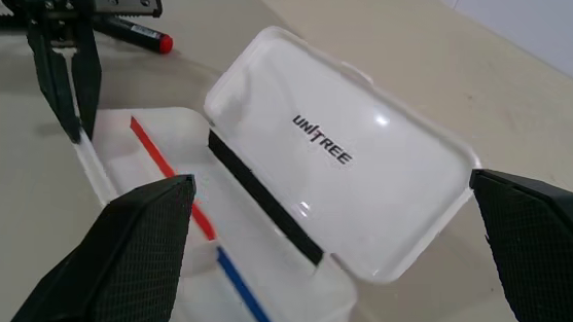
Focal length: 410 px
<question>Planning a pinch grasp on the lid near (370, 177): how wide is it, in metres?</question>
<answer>roughly 0.089 metres</answer>
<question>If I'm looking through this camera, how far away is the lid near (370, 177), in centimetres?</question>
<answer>roughly 22.4 centimetres</answer>
